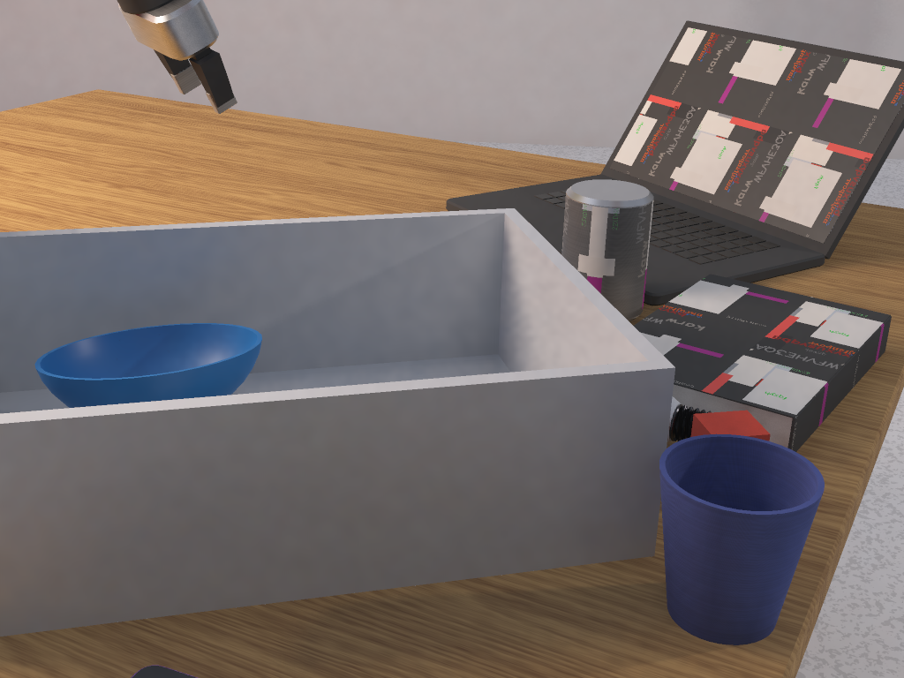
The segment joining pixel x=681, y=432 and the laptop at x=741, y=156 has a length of 59.2 cm.
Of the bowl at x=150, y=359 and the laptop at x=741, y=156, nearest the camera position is the bowl.
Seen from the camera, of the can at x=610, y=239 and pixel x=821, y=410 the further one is the can at x=610, y=239.
